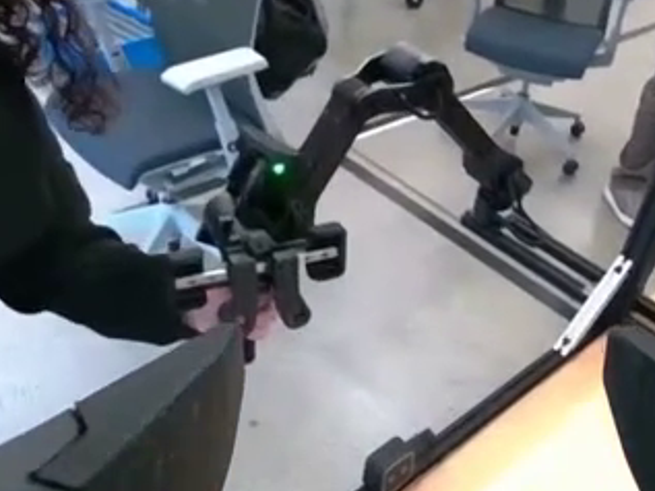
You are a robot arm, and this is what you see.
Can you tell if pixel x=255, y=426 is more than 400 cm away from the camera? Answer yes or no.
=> No.
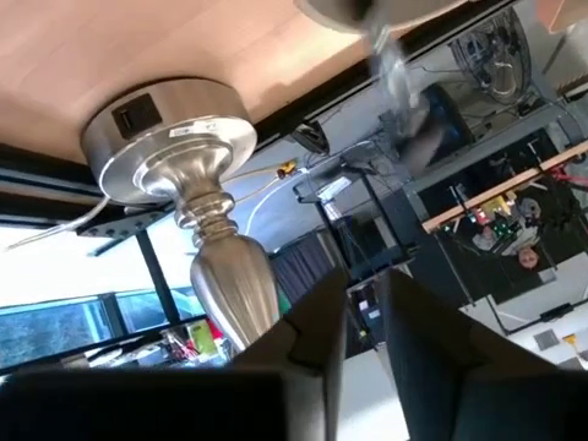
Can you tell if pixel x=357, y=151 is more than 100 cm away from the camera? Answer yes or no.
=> Yes.
